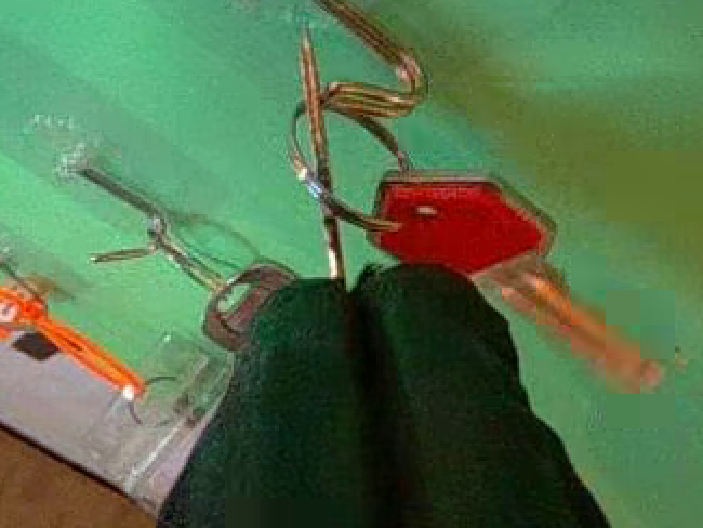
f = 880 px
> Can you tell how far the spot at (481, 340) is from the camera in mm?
The spot at (481, 340) sits about 84 millimetres away.
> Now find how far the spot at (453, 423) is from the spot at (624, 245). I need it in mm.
74 millimetres or so.
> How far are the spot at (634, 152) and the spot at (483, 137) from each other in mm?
The distance is about 20 millimetres.
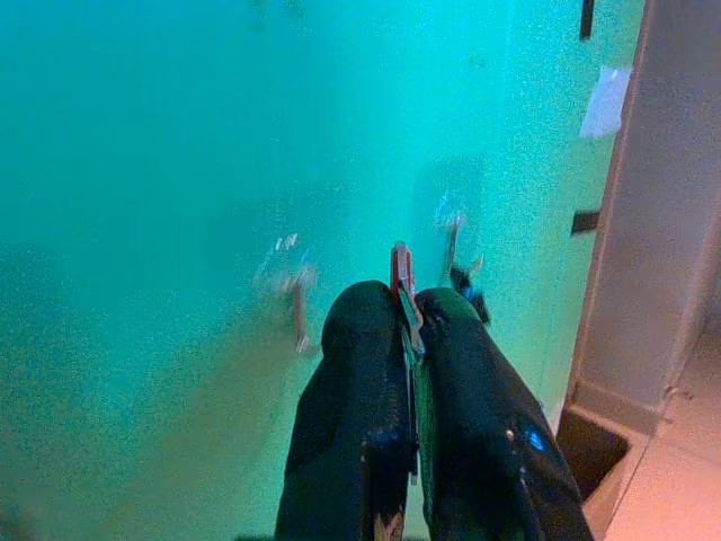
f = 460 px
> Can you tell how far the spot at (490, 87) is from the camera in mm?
The spot at (490, 87) sits about 193 millimetres away.
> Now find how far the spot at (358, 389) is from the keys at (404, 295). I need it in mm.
27 millimetres or so.
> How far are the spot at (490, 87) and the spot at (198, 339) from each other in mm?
The distance is about 156 millimetres.
